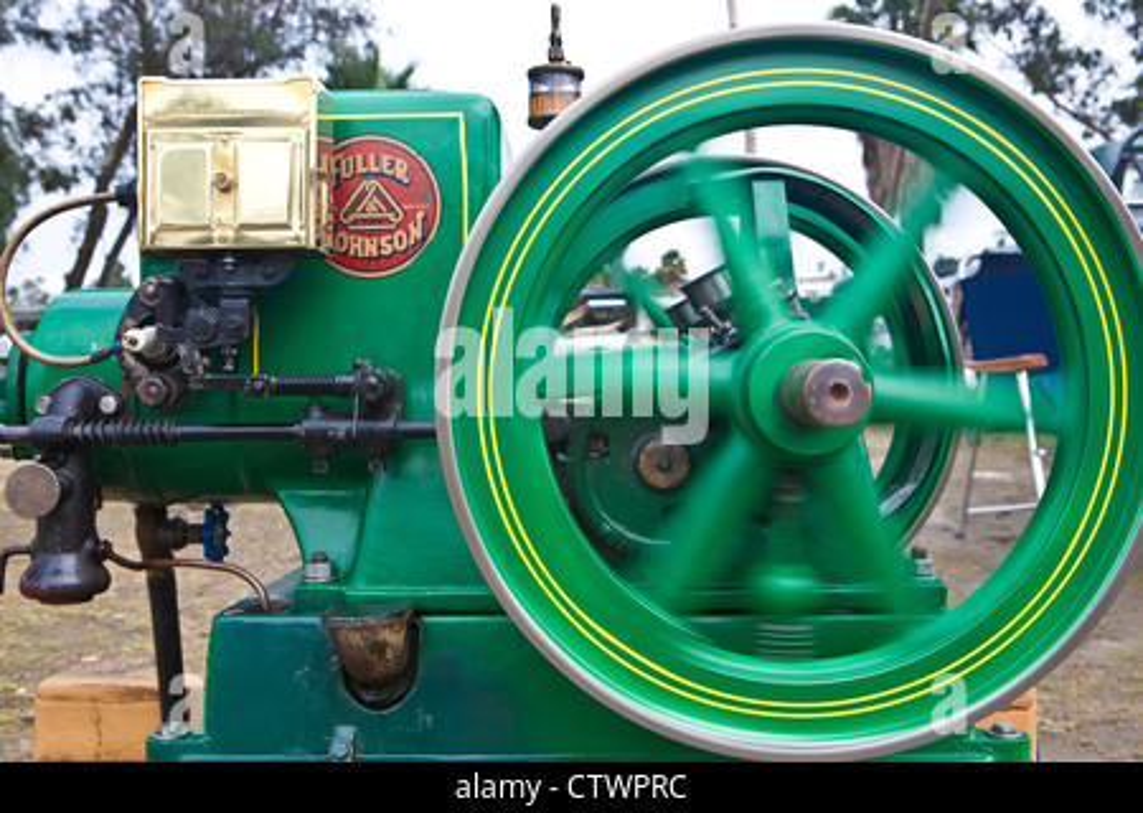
Width across the metal pipe at <163, 611>, please. Use millimetres. Digits only.
=> 22
Order the metal pipe at <163, 611> and the flywheel spoke at <631, 382> by distance to the camera: which is closest?
=> flywheel spoke
check: width of the brass engine box at <232, 166> < 300 mm?
=> Yes
Can you estimate how wide the flywheel spoke at <631, 382> actually is? Use millimetres. Digits only.
=> 47
I need the length of the metal pipe at <163, 611>. Use millimetres. Digits only.
=> 187
How far should the jaws open to grab the spring at <123, 433>? Use millimetres. Digits only.
=> 16
bigger one? the flywheel spoke at <631, 382> vs the spring at <123, 433>
=> flywheel spoke
